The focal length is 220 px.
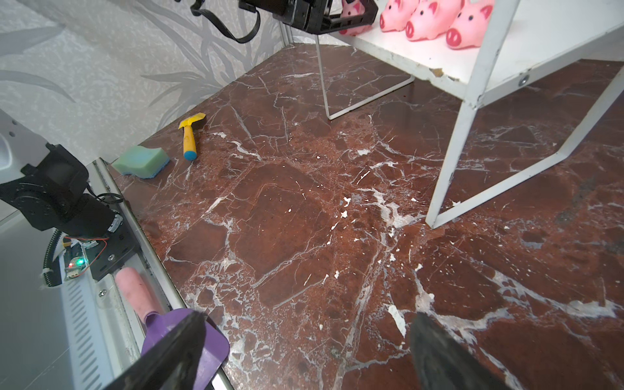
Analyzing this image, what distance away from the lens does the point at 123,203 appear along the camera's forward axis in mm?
448

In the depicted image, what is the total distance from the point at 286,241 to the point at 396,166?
0.200m

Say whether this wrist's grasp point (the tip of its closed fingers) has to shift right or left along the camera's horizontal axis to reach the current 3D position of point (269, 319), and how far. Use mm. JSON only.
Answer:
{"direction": "left", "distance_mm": 38}

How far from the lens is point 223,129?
54.1 cm

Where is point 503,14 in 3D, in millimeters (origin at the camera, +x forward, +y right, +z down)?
(118, 108, -91)

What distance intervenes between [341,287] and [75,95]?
2.405ft

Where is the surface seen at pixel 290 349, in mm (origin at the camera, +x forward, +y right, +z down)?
(226, -14, 148)

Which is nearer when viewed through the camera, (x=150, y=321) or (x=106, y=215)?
(x=150, y=321)

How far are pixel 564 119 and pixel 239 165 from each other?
0.523 m

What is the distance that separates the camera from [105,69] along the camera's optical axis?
21.59 inches

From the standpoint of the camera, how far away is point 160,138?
59.2cm

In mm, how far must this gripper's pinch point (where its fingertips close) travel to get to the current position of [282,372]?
167

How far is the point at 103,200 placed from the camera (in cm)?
44.8

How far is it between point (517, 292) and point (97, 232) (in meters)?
0.569

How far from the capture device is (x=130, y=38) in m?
0.559

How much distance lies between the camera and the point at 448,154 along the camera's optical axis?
19.1 centimetres

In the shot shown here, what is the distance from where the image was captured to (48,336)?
0.299m

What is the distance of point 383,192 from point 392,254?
0.301ft

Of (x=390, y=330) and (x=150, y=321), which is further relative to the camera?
(x=150, y=321)

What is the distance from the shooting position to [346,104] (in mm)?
478

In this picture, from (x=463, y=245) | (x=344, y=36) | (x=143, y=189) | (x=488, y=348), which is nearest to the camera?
(x=488, y=348)

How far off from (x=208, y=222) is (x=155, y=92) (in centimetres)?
50.4

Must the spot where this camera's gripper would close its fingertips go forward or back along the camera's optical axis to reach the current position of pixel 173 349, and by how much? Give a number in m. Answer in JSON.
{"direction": "back", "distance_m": 0.021}

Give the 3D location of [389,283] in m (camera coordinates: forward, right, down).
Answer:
(0.243, 0.094, 0.090)

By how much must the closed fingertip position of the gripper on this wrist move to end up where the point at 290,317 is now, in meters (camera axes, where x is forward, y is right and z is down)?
(0.151, -0.014, 0.076)

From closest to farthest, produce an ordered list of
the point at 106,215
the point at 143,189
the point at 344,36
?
the point at 344,36, the point at 106,215, the point at 143,189

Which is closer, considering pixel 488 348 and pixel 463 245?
pixel 488 348
